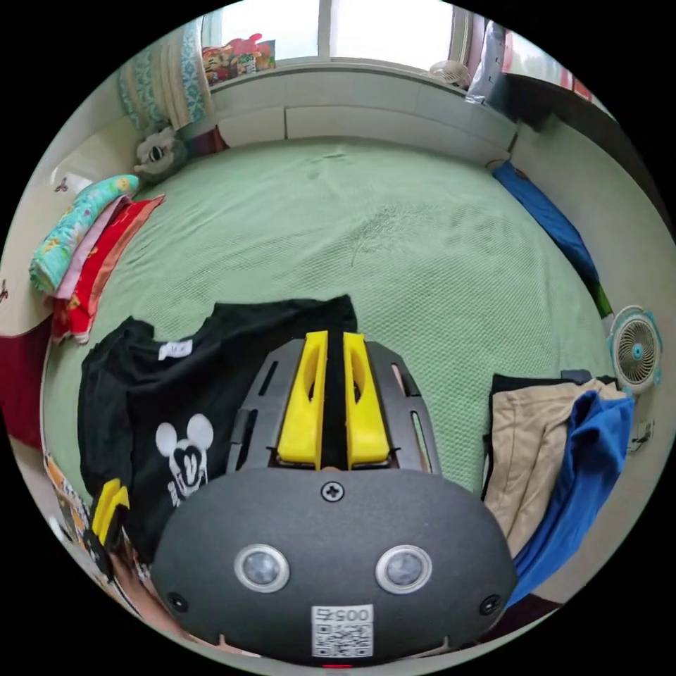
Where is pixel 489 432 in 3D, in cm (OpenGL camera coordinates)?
(21.6, -13.1, -21.9)

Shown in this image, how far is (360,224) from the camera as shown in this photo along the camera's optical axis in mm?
389

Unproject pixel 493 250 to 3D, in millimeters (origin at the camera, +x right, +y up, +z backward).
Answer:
(391, 234, -383)

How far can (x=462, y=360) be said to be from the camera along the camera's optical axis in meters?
0.269

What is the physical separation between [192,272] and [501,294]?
2.138 feet

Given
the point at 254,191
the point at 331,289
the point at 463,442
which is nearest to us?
the point at 463,442

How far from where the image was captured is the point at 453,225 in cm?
41.2

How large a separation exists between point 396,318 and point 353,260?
5.38 inches

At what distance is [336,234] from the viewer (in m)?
0.373

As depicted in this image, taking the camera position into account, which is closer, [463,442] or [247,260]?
[463,442]

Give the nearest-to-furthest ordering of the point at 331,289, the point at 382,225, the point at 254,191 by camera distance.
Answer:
the point at 331,289 < the point at 382,225 < the point at 254,191

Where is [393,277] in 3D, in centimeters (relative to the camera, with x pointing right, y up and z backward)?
(9.3, 11.2, -32.7)

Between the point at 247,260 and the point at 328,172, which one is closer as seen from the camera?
the point at 247,260

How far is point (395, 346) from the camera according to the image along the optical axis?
279 millimetres

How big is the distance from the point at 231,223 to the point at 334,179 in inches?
13.43

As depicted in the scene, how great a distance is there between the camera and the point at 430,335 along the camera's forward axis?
0.286 meters

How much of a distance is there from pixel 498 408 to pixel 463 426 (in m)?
0.059

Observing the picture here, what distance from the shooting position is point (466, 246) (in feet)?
1.240

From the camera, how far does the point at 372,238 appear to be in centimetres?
37.0

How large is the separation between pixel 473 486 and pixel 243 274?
511mm

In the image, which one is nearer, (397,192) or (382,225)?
(382,225)

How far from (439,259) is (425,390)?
0.877ft

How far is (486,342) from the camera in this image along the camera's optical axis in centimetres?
28.2
